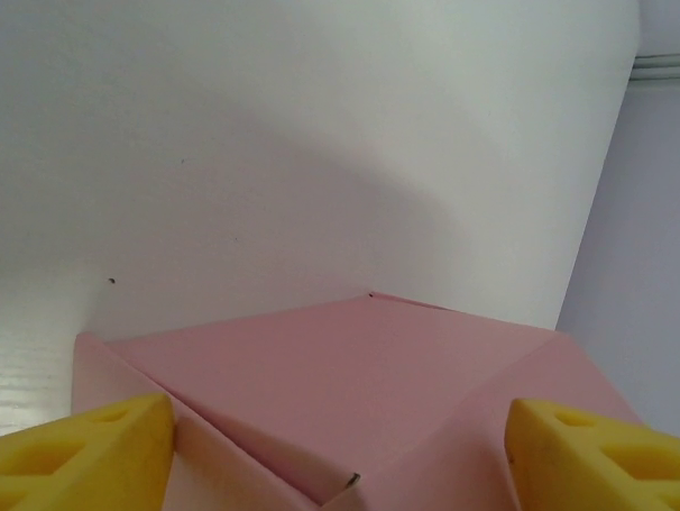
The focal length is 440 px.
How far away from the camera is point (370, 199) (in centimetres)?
22.1

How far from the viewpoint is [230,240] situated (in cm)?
16.0

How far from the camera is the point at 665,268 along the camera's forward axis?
641 millimetres

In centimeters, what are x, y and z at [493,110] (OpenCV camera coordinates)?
(10.9, -10.3, 31.1)

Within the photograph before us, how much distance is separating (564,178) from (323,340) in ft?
1.487

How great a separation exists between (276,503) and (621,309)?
2.398 ft

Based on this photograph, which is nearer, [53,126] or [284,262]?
[53,126]

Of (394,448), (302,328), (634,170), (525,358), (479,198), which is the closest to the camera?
(394,448)

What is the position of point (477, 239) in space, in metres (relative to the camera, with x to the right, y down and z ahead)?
(0.106, -0.012, 0.338)

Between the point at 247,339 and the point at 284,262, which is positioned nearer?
the point at 247,339

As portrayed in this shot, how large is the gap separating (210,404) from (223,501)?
0.019 meters

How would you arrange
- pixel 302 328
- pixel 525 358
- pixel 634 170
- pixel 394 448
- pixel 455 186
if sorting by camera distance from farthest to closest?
pixel 634 170 > pixel 455 186 > pixel 302 328 > pixel 525 358 > pixel 394 448

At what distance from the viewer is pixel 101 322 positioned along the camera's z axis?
0.425 ft

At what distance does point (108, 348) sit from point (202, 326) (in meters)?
0.038

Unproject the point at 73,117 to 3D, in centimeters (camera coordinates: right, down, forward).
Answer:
(-6.9, -3.6, 11.3)

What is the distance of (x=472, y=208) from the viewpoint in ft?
1.051

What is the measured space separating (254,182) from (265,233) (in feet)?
0.068

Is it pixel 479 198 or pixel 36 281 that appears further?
pixel 479 198

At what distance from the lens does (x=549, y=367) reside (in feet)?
0.475

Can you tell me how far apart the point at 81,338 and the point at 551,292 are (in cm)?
56.5

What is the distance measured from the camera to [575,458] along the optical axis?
6.8 centimetres

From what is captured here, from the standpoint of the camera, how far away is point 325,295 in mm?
209

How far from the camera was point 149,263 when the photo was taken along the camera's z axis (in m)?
0.138
